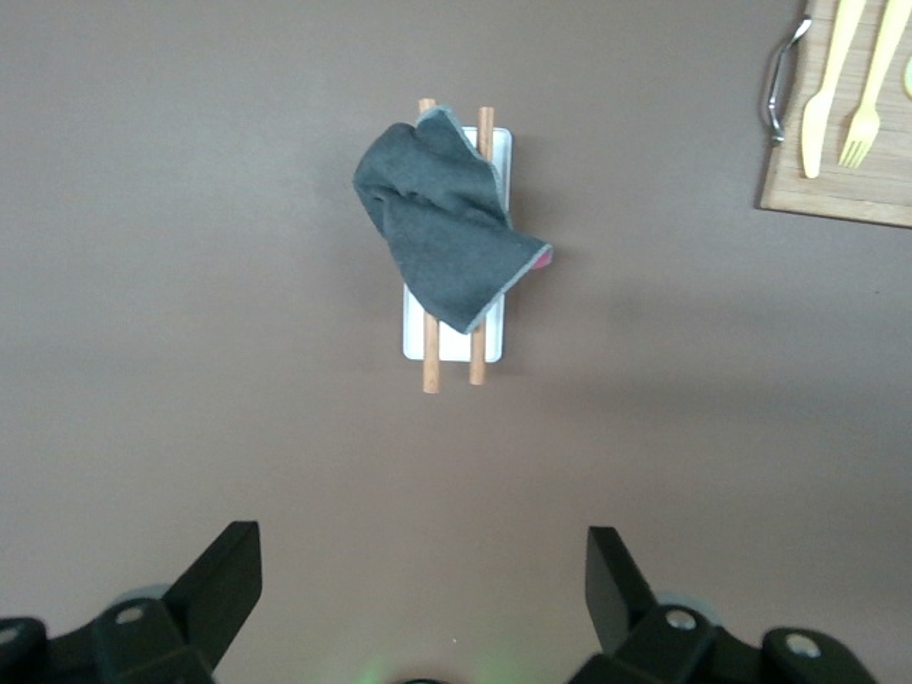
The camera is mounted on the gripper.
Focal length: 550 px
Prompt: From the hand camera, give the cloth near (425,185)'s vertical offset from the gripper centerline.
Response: up 16.5 cm

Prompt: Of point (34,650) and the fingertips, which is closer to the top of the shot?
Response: the fingertips

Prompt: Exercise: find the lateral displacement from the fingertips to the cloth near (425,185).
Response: left 1.8 cm

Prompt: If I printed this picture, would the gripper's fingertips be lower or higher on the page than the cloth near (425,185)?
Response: lower

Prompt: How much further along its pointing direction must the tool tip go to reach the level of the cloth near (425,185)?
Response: 28.4 cm

